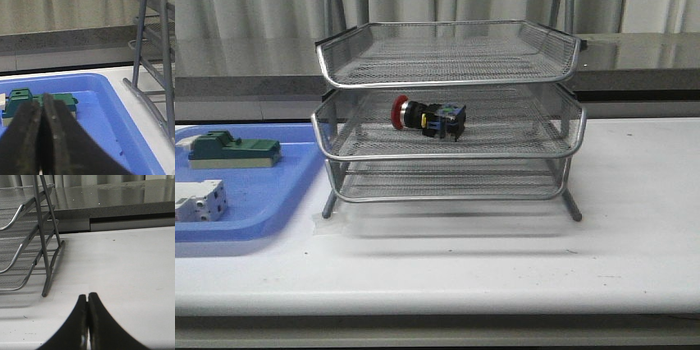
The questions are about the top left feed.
Please identify which of the spot at column 105, row 119 and the spot at column 132, row 25 is nearest the camera. Return JSON.
=> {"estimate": "spot at column 105, row 119"}
Checking: how far is the spot at column 35, row 41 from my camera right now (inches)? Return JSON.
=> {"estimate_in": 27.5}
Let me know the depth of the spot at column 171, row 165. (Unit: inches) Return JSON.
=> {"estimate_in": 17.7}
